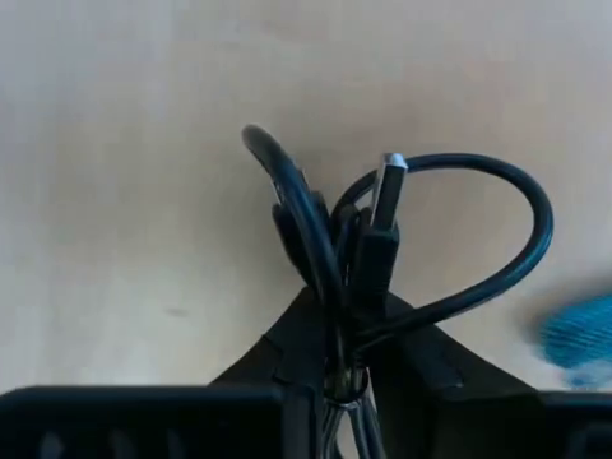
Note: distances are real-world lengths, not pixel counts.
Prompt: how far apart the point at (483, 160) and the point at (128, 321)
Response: Straight line: 10.7 centimeters.

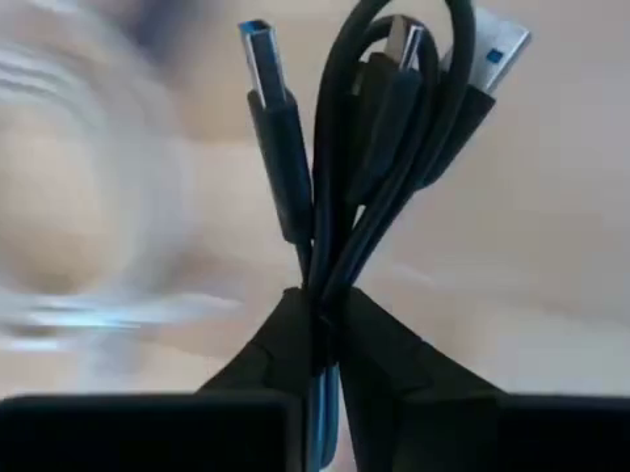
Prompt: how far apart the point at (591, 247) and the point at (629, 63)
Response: Straight line: 5.7 centimeters.

